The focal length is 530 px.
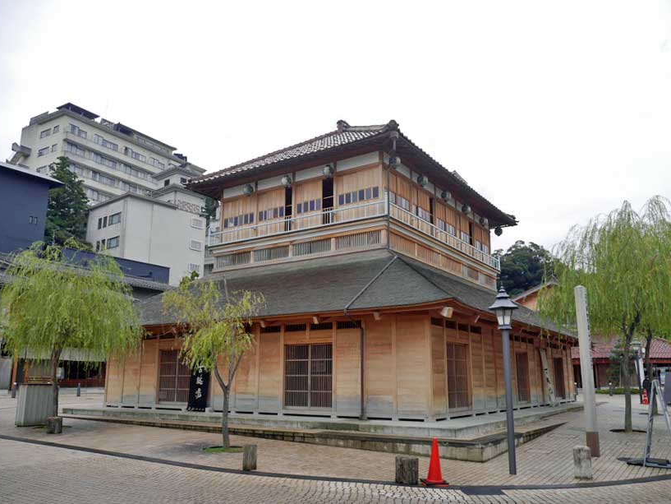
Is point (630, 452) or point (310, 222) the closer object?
point (630, 452)

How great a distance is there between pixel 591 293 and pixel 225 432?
33.2 feet

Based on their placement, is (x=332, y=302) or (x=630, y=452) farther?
(x=332, y=302)

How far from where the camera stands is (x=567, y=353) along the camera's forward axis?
27.2 metres

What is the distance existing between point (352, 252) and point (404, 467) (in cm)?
1078

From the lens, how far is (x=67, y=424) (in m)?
17.7

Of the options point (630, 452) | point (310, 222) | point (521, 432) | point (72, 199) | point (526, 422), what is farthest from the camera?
point (72, 199)

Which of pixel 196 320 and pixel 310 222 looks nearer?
pixel 196 320

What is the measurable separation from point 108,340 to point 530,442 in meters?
12.8

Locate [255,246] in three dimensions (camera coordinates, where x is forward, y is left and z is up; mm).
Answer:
(22123, 3385, 243)

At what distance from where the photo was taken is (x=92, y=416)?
19.6 meters

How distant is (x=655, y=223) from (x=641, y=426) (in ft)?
22.8

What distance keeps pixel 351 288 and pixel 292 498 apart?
28.6 feet

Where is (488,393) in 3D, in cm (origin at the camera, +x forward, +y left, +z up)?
(1757, -509, -471)

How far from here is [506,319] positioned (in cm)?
1082

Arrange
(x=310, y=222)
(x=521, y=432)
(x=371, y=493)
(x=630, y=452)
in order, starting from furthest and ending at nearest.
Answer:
(x=310, y=222)
(x=521, y=432)
(x=630, y=452)
(x=371, y=493)

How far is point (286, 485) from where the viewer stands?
9.16m

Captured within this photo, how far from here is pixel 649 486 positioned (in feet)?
30.0

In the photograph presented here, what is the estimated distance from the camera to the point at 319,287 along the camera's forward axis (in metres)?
17.5

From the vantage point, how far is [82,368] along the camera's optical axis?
126 ft

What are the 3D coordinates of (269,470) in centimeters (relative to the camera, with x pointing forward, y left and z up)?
(1038, 130, -431)

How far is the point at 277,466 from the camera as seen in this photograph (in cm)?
1083

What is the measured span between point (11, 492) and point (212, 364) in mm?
4779
